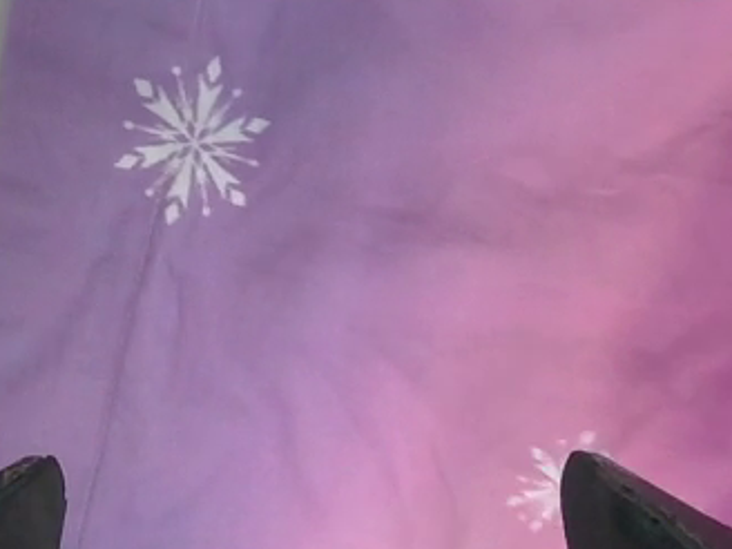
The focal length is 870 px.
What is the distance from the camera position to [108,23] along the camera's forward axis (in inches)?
8.98

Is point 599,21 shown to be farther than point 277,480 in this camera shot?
No

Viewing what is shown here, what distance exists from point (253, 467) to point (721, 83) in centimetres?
18.9

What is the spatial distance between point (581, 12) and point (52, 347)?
18.1cm

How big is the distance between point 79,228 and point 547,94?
14.1 cm

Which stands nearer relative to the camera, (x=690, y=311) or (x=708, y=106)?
(x=708, y=106)

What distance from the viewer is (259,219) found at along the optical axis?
10.00 inches

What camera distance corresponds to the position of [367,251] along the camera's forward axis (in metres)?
0.266

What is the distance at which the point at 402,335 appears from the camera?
0.278 metres

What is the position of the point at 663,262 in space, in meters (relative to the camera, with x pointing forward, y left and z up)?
(0.294, -0.097, 0.003)

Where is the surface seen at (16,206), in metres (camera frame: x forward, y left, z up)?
(0.236, 0.096, 0.019)

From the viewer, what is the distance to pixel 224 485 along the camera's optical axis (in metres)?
0.280

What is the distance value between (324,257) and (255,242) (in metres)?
0.022

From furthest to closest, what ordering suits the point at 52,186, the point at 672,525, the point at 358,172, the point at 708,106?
the point at 708,106 → the point at 358,172 → the point at 52,186 → the point at 672,525

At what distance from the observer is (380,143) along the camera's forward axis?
0.257 meters

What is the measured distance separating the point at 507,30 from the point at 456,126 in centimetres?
3.0

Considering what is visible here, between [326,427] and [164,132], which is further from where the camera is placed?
[326,427]

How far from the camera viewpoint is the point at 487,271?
10.97 inches

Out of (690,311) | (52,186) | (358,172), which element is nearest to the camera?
(52,186)

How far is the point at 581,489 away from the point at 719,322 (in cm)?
19.0

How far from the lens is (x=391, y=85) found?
252 mm

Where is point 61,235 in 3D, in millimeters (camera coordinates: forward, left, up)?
(241, 86, 11)

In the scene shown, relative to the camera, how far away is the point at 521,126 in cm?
26.7
